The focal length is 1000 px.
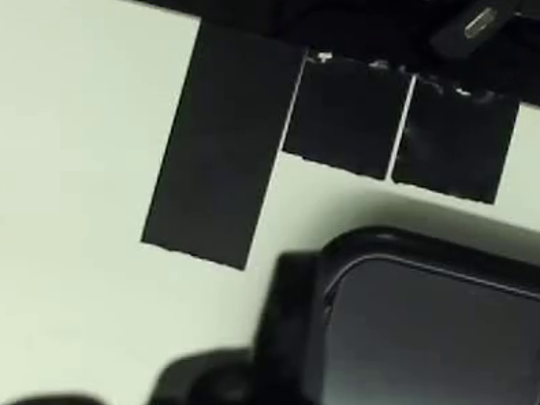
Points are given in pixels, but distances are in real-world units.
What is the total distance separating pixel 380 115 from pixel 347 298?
0.086m

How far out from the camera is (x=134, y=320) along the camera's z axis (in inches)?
19.08

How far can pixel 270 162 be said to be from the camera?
46.9 cm

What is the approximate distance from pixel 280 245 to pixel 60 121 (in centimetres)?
11.6

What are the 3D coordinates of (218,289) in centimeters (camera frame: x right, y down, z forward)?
(-2.3, 4.0, 47.9)

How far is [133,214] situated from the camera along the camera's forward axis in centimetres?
47.8

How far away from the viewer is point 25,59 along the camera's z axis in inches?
18.65

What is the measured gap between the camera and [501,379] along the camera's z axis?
45.9 cm

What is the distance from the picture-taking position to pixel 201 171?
47.3 centimetres

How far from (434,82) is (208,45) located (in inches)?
4.14

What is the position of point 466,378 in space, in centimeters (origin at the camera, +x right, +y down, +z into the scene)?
(9.2, 8.1, 46.0)

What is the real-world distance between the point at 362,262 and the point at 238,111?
0.296 ft

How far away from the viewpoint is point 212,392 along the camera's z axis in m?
0.116

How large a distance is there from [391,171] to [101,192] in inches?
5.30

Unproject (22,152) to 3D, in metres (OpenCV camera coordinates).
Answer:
(-0.112, -0.023, 0.479)

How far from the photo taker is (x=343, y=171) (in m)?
0.465

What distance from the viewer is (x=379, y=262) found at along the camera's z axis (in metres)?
0.455
